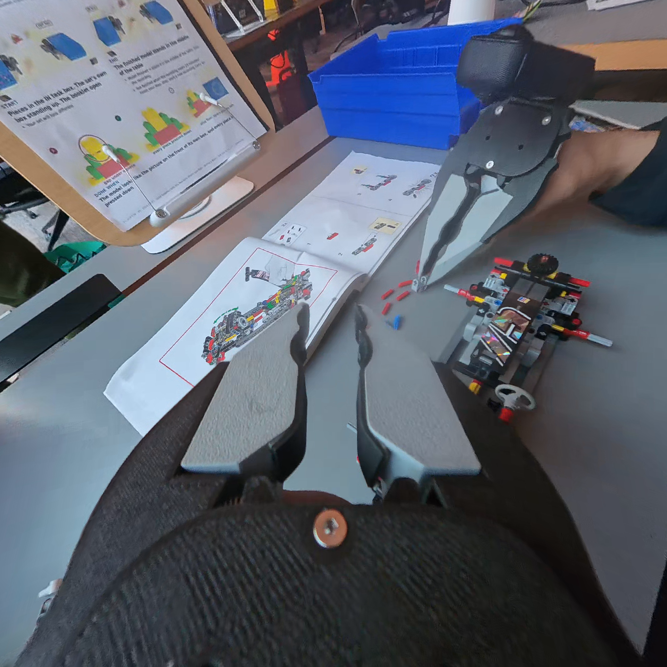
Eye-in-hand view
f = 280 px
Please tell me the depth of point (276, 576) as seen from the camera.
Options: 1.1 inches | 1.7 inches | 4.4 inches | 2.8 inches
1.7 inches
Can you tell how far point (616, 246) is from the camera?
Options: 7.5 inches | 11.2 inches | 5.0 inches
11.2 inches
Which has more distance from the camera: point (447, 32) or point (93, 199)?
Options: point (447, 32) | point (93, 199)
point (447, 32)
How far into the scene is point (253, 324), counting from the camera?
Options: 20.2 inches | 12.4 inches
12.4 inches
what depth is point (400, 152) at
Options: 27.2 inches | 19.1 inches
19.1 inches
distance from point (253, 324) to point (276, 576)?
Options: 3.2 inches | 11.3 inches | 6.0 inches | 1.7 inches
11.3 inches
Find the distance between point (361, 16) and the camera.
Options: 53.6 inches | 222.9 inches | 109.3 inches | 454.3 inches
109.3 inches
